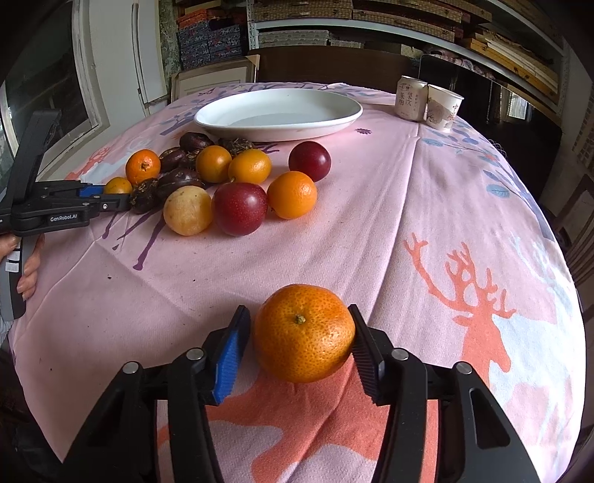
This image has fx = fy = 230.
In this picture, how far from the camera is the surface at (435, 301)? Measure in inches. 4.9 inches.
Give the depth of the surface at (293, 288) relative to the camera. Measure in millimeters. 97 millimeters.
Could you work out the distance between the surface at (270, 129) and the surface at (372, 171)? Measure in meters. 0.116 meters.
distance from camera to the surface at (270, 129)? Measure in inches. 8.5 inches.
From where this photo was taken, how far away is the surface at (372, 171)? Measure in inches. 8.8 inches.
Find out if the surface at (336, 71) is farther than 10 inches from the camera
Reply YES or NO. YES.
